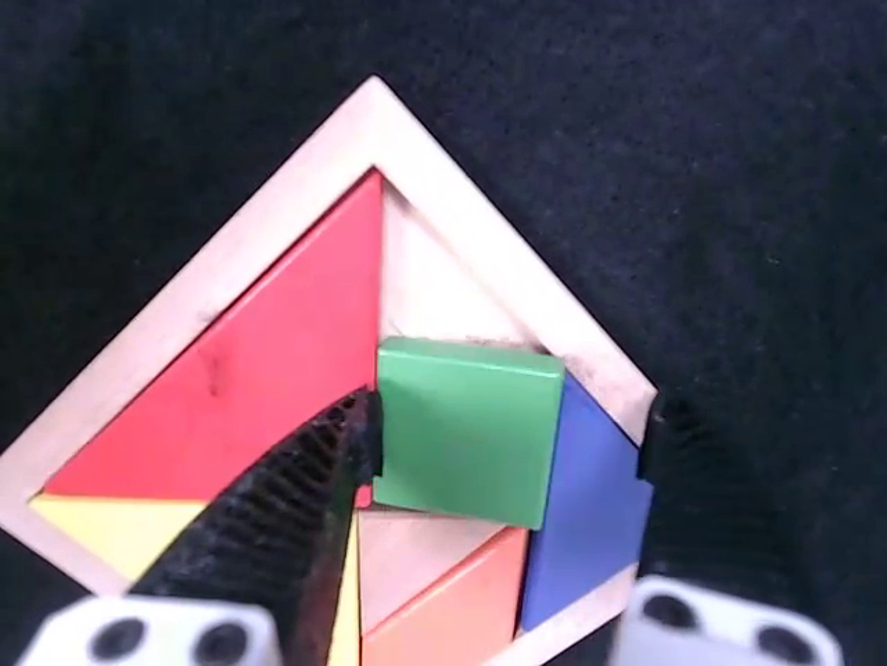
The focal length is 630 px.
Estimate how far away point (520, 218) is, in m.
0.127
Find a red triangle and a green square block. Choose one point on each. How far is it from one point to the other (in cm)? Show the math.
Red triangle: pixel (291, 347), depth ≈ 12.7 cm
Green square block: pixel (469, 430), depth ≈ 12.7 cm
Gap across the image ≈ 4.0 cm
Depth gap = 12.7 - 12.7 = 0.0 cm
Distance = √(gap across the image² + depth gap²) = √(4.0² + 0.0²) = 4.0 cm
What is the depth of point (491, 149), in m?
0.123
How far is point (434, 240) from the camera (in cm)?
12.6
